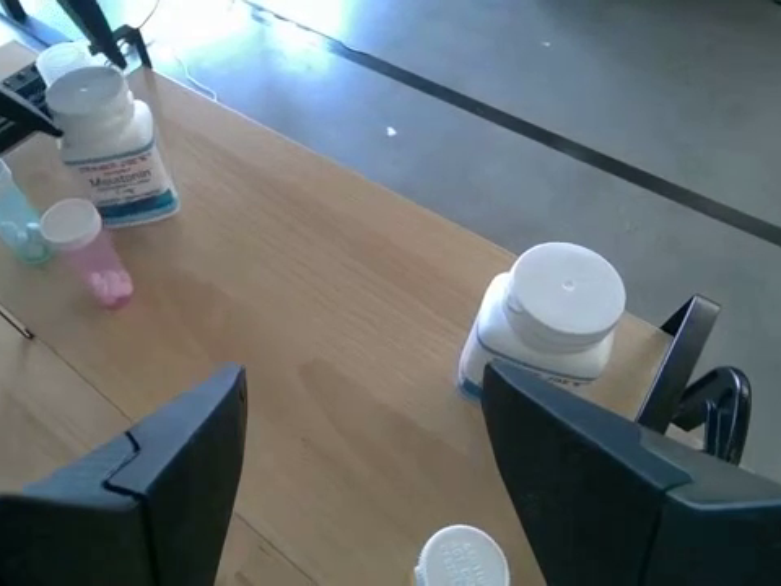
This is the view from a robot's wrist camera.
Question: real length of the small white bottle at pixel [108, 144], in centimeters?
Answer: It measures roughly 8.8 cm.

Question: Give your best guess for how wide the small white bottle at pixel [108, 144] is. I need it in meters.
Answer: 0.050 m wide.

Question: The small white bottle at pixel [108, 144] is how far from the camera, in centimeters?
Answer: 27.5 cm, roughly.

